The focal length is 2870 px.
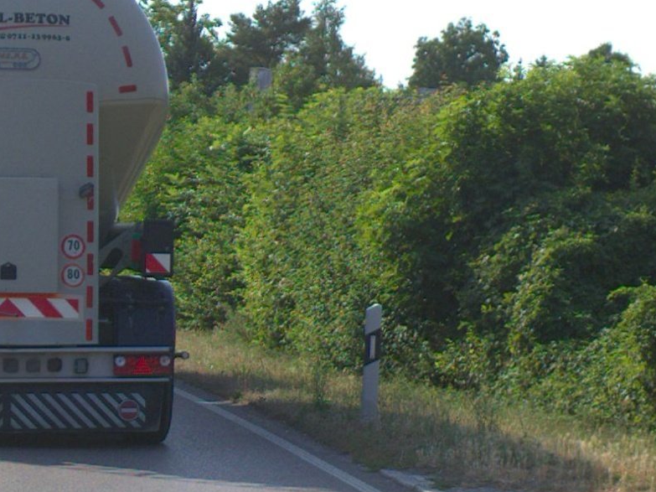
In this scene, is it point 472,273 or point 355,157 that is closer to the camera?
point 472,273

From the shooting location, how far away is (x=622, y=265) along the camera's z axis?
28.2 m

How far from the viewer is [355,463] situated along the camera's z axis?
2053 centimetres

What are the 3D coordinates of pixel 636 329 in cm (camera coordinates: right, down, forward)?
(294, 79, 2753)

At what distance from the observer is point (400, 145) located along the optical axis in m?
32.3

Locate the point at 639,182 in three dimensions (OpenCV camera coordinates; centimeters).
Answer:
(327, -66, 3043)

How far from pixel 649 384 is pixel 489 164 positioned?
19.7ft

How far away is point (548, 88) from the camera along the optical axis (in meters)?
30.0

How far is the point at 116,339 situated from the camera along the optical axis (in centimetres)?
2076

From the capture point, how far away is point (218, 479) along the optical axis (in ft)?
61.4

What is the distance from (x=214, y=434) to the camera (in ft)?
75.2

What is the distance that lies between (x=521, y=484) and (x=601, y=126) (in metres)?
12.0

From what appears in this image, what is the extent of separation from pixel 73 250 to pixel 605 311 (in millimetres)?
8467

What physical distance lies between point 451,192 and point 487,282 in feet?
3.84

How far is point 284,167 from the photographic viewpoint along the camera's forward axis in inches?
1707

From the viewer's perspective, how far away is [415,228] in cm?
2990

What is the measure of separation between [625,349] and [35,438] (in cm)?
736

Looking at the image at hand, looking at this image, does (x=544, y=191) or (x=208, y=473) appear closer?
(x=208, y=473)

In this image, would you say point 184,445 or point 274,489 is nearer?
point 274,489

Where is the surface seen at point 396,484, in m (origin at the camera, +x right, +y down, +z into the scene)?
(0.45, 1.53, 18.64)

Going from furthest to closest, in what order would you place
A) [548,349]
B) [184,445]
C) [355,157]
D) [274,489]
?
1. [355,157]
2. [548,349]
3. [184,445]
4. [274,489]

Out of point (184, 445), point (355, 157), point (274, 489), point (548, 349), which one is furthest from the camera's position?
point (355, 157)

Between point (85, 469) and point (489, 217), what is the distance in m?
11.5
